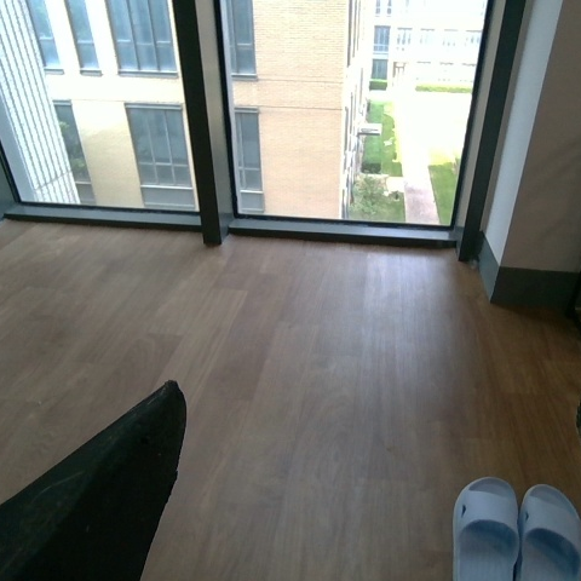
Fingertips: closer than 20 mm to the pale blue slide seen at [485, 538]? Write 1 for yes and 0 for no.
0
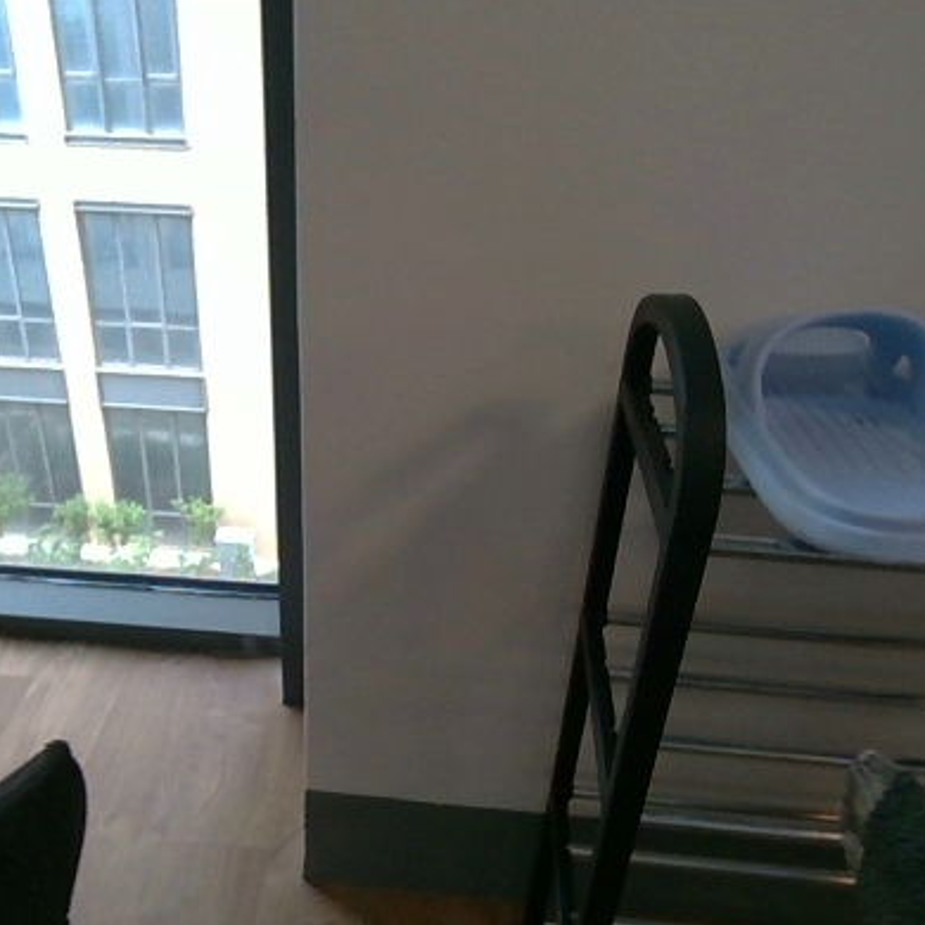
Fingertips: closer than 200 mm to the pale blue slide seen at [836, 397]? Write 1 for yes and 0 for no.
0
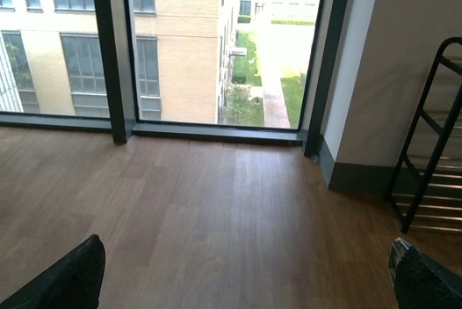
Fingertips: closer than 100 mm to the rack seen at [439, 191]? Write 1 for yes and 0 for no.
1
